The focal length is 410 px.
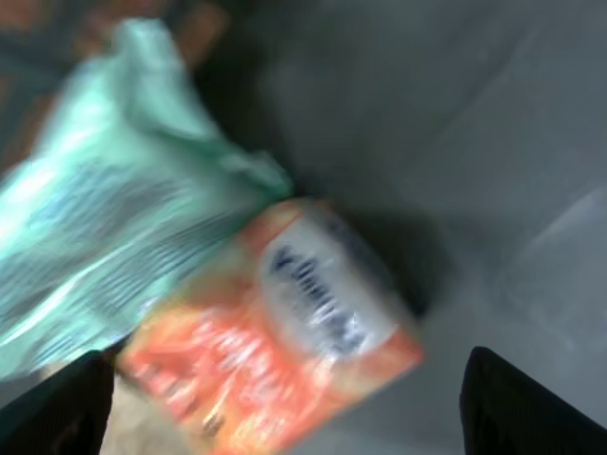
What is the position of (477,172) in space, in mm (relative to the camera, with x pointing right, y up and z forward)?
(49, 15, 119)

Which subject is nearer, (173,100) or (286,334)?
(173,100)

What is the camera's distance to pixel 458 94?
11.8cm

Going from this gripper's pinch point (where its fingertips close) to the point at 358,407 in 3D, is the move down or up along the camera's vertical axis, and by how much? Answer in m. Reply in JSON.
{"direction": "down", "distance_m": 0.025}

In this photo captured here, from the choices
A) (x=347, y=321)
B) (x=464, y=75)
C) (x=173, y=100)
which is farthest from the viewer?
(x=464, y=75)

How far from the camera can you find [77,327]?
4.82 inches

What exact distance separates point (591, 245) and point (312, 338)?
78 mm

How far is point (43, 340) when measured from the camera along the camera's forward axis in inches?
4.70

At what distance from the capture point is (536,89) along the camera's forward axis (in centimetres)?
11.3

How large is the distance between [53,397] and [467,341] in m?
0.11

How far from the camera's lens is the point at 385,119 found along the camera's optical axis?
0.12 metres

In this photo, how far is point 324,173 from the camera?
0.429 feet

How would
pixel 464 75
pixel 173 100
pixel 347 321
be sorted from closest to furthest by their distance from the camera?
pixel 173 100, pixel 347 321, pixel 464 75

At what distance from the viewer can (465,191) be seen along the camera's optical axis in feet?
0.40

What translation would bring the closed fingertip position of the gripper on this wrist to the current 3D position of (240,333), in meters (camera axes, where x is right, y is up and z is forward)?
(-0.008, 0.007, 0.009)

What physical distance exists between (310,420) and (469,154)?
0.276 feet

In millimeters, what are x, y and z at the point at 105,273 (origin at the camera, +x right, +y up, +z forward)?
(-52, -12, 105)

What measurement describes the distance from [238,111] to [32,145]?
0.06 metres

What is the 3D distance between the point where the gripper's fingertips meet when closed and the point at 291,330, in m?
0.01

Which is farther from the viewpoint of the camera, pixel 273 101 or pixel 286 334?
pixel 273 101

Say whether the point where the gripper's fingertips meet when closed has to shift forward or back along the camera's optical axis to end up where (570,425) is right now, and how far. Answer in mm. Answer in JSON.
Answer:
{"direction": "back", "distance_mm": 38}

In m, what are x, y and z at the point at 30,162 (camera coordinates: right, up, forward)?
(-0.049, 0.012, 0.070)

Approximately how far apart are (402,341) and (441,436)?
2.2 cm

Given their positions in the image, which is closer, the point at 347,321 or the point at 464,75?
the point at 347,321

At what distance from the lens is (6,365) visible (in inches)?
4.62

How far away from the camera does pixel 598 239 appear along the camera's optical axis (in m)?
0.11

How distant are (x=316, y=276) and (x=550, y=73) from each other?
82 millimetres
